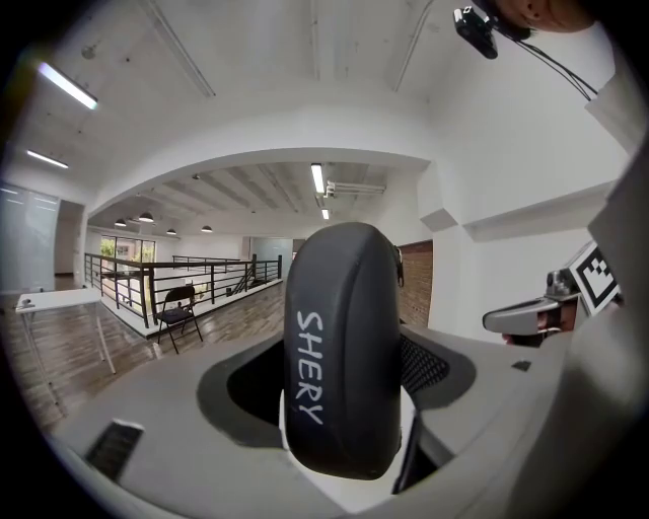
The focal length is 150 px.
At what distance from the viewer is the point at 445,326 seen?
3.492 feet

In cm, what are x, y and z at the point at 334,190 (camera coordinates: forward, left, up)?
(279.1, -10.1, 132.4)

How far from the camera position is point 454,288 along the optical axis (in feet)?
3.364

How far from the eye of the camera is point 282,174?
286.9 cm

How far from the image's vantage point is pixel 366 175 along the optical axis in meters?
2.681

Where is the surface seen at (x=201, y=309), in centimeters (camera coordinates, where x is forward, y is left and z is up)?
(203.4, 211.0, -84.5)

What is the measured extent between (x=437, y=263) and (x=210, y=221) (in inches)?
203.54

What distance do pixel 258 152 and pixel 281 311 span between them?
2320 millimetres

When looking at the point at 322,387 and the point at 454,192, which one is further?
the point at 454,192

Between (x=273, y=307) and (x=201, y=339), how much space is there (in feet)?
4.492

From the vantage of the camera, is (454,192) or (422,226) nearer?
(454,192)

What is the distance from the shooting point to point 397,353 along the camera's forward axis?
0.085 m

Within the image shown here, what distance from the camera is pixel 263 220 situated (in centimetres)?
385.0

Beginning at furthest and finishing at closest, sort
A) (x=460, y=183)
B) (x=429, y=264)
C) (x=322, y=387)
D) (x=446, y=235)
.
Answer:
(x=429, y=264) > (x=446, y=235) > (x=460, y=183) > (x=322, y=387)

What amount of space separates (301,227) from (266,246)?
1061 millimetres

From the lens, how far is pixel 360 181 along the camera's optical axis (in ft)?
9.468

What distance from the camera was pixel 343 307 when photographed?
0.232 ft
